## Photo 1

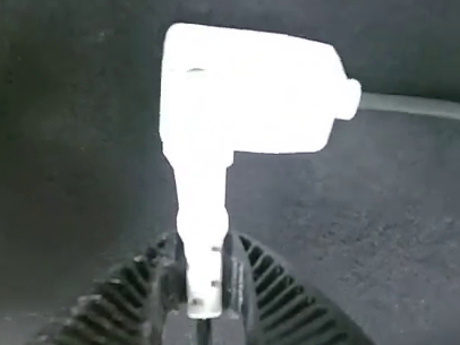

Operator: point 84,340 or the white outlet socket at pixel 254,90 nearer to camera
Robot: Point 84,340
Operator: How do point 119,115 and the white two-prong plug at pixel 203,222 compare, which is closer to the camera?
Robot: The white two-prong plug at pixel 203,222
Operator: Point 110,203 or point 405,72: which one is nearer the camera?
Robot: Point 405,72
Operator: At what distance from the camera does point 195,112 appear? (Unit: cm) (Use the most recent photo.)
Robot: 12.7 centimetres
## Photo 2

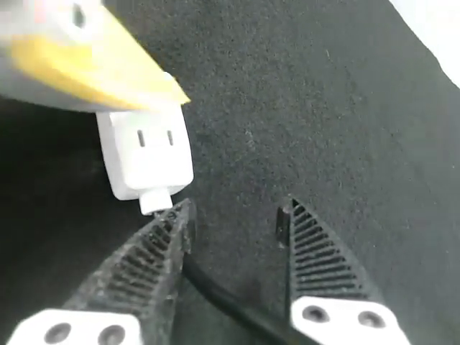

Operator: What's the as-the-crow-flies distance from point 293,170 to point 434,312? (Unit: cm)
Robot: 13.9 centimetres
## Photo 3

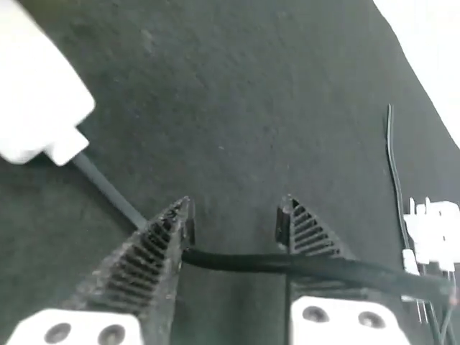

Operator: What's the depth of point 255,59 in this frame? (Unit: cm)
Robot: 19.1 centimetres
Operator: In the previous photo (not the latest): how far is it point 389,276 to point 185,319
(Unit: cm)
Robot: 13.7 centimetres
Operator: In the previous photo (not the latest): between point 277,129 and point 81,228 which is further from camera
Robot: Point 277,129
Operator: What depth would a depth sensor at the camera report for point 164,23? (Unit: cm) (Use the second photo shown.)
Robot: 17.3 centimetres
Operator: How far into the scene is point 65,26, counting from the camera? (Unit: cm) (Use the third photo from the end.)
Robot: 14.6 centimetres
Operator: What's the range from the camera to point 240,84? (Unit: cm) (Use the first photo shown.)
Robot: 13.0 centimetres
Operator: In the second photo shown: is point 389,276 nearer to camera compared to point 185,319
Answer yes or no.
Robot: No
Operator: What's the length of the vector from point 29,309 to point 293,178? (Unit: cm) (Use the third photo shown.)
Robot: 14.2 centimetres
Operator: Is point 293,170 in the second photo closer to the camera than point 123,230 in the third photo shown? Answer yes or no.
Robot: No
